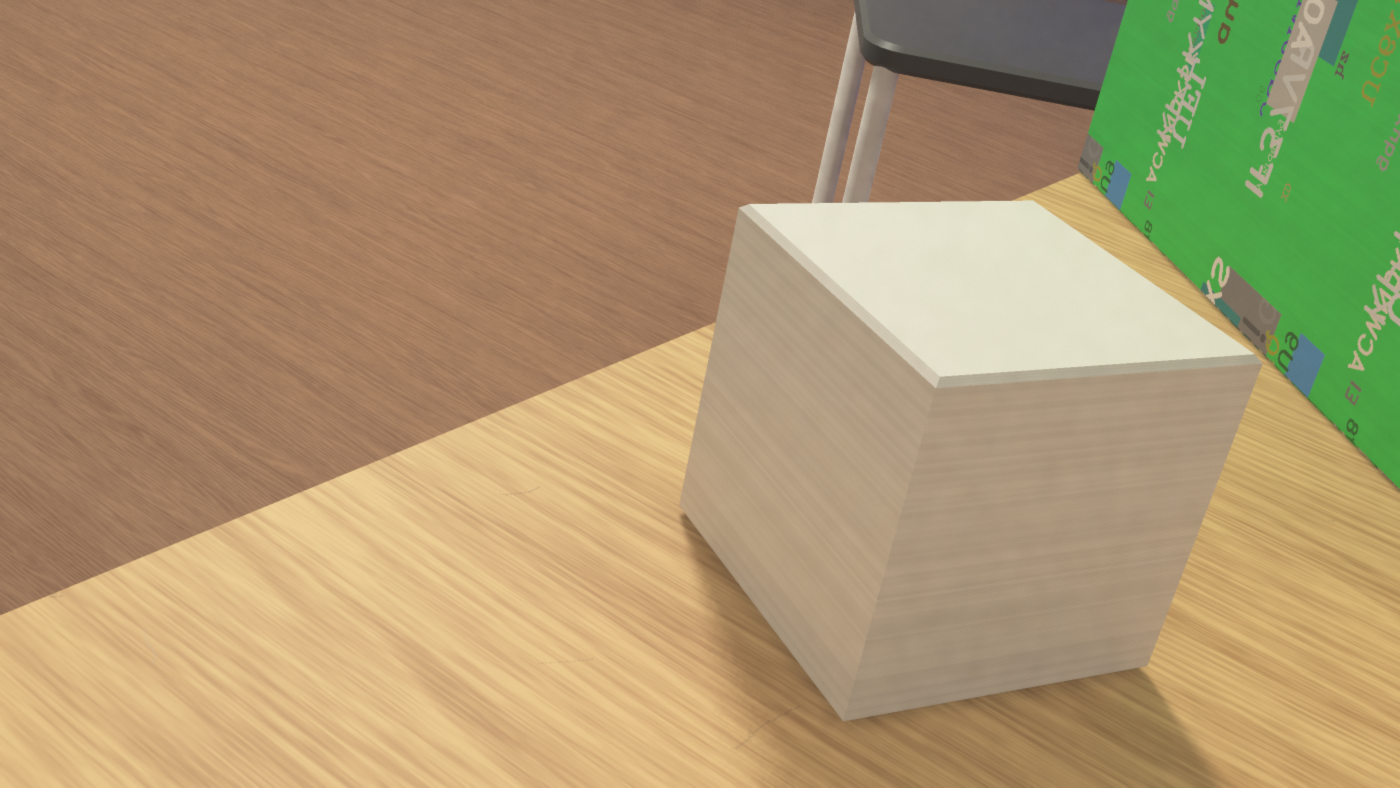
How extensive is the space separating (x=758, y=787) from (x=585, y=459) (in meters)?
0.076

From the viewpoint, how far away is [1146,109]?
0.402m

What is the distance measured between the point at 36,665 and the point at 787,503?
0.317 feet

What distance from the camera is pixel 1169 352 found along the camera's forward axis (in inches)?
8.16

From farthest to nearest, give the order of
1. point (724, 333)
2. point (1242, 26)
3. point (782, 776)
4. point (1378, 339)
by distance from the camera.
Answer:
1. point (1242, 26)
2. point (1378, 339)
3. point (724, 333)
4. point (782, 776)

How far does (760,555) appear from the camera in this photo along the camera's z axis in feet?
0.750

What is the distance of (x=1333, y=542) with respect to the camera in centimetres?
27.9

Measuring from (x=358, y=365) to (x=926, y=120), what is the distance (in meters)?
1.538

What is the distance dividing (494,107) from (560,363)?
89.3 cm

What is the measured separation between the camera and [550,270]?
2176 millimetres

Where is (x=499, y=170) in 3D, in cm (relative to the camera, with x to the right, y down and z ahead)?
(-30.3, -33.8, 246.1)

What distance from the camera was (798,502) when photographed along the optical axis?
218 mm

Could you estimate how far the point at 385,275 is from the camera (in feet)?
6.806

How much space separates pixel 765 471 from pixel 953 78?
1.562 metres

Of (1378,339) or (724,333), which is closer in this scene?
(724,333)

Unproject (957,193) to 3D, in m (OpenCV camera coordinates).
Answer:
(0.433, -0.337, 2.736)

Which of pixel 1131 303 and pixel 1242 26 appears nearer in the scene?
pixel 1131 303

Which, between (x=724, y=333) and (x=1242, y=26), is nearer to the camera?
(x=724, y=333)

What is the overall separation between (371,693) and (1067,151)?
2.984 meters

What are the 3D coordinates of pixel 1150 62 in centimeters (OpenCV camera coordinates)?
(11.1, -8.2, 40.1)

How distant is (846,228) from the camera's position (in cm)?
22.5

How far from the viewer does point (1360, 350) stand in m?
0.314

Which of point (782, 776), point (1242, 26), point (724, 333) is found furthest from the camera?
point (1242, 26)
